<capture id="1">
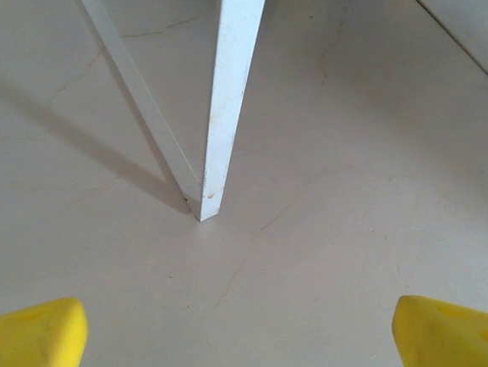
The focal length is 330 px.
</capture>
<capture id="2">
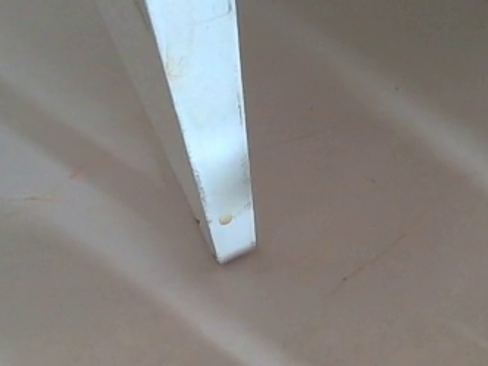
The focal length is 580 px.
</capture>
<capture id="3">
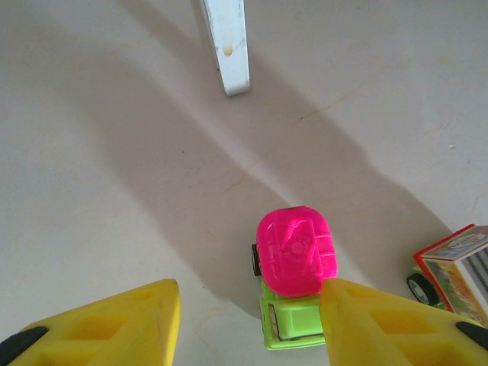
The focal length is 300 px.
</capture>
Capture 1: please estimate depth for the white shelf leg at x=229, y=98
It's about 9.8 cm away.

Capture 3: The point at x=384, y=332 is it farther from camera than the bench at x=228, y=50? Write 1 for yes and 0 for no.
0

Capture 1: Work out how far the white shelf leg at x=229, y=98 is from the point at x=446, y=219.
I get 18.7 cm.

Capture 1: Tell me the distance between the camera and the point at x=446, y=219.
Roughly 21.8 cm from the viewpoint.

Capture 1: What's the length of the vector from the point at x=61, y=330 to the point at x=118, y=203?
approx 10.7 cm

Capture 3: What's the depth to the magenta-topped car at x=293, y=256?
Close to 9.5 cm.

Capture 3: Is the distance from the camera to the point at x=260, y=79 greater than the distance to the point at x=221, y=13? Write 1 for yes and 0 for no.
1

